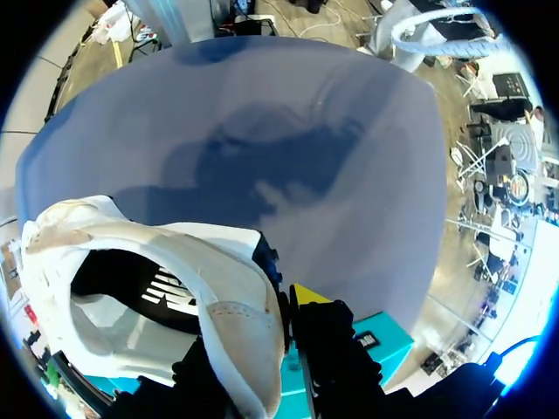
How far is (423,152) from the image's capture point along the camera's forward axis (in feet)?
1.08

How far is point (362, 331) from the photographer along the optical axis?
1.120ft

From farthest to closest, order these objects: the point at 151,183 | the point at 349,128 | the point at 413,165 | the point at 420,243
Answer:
the point at 420,243 > the point at 413,165 > the point at 349,128 > the point at 151,183

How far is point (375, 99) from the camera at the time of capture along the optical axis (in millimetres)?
285

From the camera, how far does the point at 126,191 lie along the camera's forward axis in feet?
0.79

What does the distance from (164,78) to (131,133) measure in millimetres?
114

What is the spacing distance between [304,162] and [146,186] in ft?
0.87

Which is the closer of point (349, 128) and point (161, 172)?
point (161, 172)

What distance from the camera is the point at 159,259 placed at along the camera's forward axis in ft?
0.22

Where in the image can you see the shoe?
(132,263)

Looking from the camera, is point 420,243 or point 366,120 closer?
point 366,120

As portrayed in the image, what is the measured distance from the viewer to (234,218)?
0.28 meters

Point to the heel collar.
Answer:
(249, 332)

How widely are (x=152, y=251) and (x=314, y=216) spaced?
266 mm

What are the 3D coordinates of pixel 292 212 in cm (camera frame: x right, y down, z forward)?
(2.3, -0.2, 29.8)

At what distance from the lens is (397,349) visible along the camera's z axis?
9.99 inches

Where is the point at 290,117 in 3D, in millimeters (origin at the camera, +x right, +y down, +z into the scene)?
(20, -155, 268)

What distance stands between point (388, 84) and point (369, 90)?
0.242 feet

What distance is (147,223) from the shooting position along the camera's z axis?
258 mm
